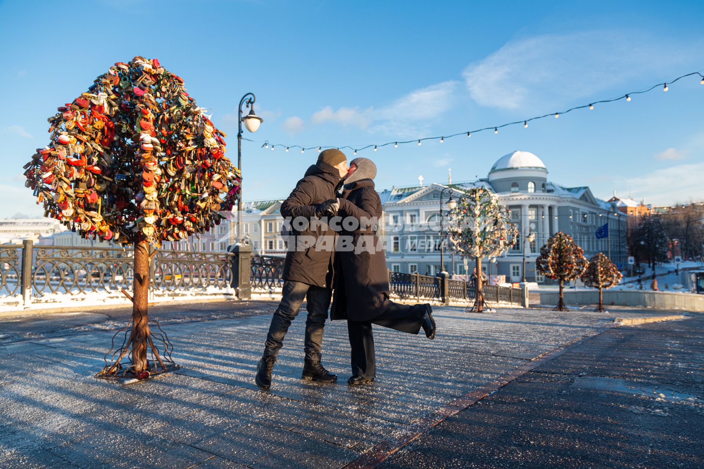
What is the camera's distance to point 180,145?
404 centimetres

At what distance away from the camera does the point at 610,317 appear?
42.1ft

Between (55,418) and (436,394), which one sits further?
(436,394)

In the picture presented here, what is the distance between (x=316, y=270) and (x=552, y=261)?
21889 millimetres

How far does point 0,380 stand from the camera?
377 centimetres

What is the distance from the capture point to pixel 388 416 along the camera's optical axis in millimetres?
2984

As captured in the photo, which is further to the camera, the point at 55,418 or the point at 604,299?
the point at 604,299

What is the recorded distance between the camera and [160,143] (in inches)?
153

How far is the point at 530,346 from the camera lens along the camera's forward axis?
6043 mm

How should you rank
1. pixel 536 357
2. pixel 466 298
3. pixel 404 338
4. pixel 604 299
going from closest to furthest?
pixel 536 357, pixel 404 338, pixel 466 298, pixel 604 299

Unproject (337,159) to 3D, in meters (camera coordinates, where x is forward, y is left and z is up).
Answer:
(3.91, 0.12, 0.63)

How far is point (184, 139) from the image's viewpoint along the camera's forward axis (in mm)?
4062

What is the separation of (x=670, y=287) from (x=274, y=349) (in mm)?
60158

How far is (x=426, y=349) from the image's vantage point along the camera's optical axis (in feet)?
18.6

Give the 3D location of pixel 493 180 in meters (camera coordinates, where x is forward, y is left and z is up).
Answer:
(58.88, -17.93, 6.82)

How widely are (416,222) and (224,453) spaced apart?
5714cm

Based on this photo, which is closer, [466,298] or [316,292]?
[316,292]

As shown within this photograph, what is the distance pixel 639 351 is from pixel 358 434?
15.8 ft

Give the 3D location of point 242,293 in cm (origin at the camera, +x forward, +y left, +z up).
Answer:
(1338, 316, -171)

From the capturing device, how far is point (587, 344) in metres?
6.49

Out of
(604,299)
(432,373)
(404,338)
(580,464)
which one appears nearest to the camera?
(580,464)

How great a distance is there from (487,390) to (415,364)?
1111 mm

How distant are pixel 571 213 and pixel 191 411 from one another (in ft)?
206
